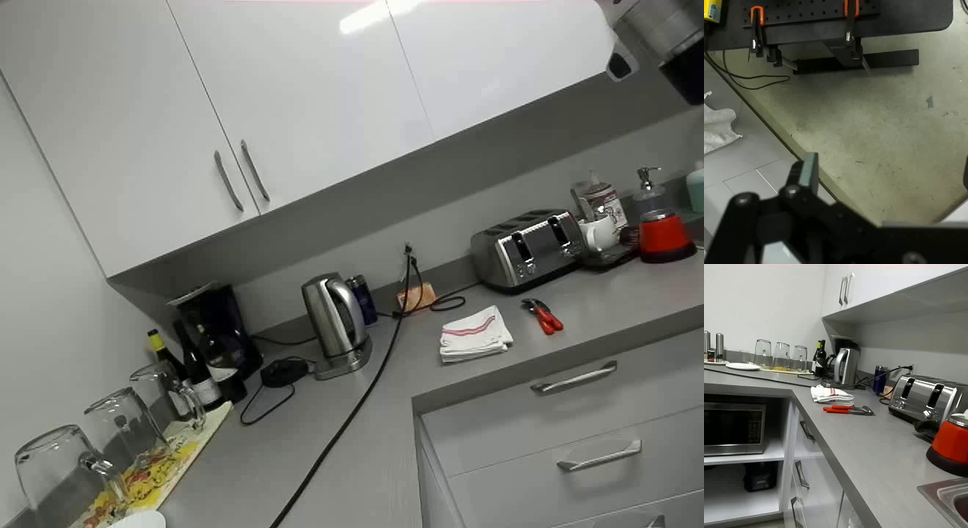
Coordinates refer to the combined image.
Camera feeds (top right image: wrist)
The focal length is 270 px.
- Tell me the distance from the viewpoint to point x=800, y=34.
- 645 millimetres
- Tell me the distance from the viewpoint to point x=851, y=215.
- 93 millimetres
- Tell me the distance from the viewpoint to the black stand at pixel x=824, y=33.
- 630 millimetres
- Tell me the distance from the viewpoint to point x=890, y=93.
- 1332 millimetres
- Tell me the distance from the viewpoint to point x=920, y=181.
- 1314 millimetres
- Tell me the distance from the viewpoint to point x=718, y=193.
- 847 millimetres
